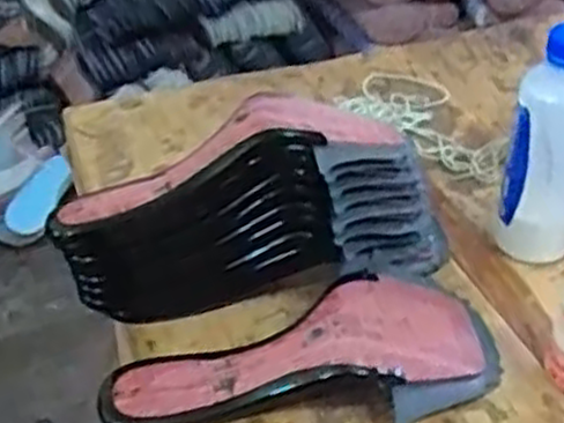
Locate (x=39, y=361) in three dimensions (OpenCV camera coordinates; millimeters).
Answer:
(-392, 242, 1417)

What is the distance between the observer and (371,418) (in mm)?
532

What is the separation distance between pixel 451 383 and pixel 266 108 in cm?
21.0

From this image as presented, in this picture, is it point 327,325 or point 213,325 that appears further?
point 213,325

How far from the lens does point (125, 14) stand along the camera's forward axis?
1.857 meters

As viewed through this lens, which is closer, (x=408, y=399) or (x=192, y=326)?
(x=408, y=399)

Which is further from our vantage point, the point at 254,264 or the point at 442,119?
the point at 442,119

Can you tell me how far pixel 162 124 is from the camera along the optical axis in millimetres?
784

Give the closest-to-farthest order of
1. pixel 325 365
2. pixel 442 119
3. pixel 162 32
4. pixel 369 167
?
pixel 325 365
pixel 369 167
pixel 442 119
pixel 162 32

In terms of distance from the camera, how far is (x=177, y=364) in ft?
1.784

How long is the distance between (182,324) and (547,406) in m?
0.241

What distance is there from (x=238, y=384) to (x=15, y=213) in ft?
3.943

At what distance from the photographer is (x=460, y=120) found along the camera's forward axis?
791 millimetres

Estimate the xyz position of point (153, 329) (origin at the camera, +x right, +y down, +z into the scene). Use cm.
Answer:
(-8.6, 7.9, 57.9)

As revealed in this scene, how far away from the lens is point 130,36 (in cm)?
187.9

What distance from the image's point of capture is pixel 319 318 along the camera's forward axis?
0.532 metres

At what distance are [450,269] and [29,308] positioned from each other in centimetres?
106.0

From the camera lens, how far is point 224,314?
0.591 m

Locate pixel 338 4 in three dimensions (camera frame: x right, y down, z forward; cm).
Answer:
(13.9, -51.2, 212.6)

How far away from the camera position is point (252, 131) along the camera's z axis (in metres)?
0.547

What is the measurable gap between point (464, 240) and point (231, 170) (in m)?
0.212

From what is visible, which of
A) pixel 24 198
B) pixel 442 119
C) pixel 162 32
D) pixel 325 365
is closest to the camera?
pixel 325 365

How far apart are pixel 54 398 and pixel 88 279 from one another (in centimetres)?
86.3
